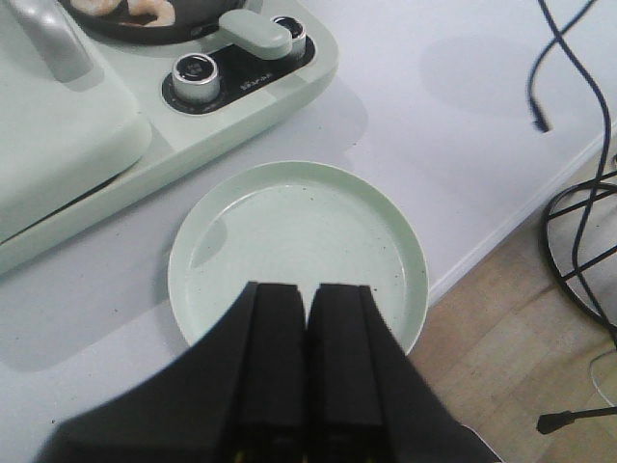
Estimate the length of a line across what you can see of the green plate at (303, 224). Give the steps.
Physical size: about 18.4 cm
Opposite edges: (172, 250), (423, 259)
Size in pixels = sqrt((423 - 172)^2 + (259 - 250)^2) = 251 px
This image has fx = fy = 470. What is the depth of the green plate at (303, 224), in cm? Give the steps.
Depth = focal length * physical size / size in pixels = 470 * 18.4 / 251 = 34.5 cm
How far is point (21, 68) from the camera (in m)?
0.29
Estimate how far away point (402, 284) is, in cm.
35.8
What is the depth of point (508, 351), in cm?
121.8
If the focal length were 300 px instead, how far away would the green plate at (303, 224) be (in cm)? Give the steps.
Depth = focal length * physical size / size in pixels = 300 * 18.4 / 251 = 22.0 cm
